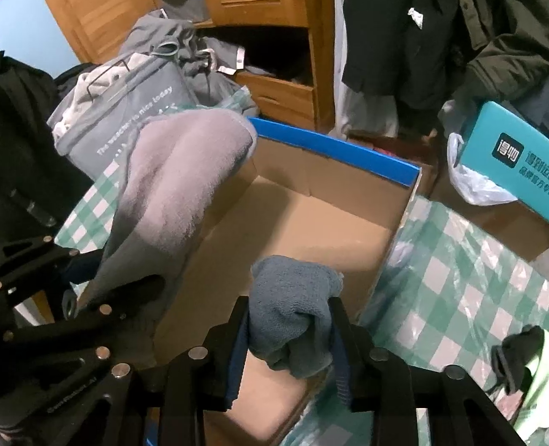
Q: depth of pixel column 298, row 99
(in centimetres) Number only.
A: 77.1
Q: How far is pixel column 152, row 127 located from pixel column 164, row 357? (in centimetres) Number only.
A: 25.5
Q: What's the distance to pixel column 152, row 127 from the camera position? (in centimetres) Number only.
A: 18.4
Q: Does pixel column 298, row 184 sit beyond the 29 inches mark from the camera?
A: Nope.
